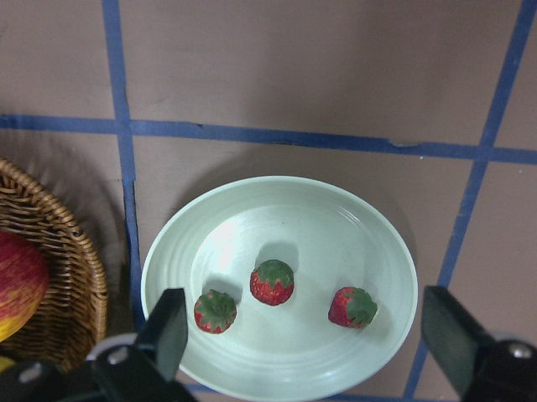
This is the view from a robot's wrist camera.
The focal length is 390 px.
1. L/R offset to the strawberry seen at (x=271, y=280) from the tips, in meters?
0.016 meters to the left
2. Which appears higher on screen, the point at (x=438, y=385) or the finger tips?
the finger tips
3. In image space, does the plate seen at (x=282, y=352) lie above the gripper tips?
no
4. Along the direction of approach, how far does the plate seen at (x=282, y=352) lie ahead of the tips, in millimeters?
142 millimeters
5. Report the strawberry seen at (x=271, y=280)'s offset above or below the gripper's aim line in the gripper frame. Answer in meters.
0.038 meters down
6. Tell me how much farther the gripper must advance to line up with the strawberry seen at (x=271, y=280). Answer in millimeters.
101 millimeters
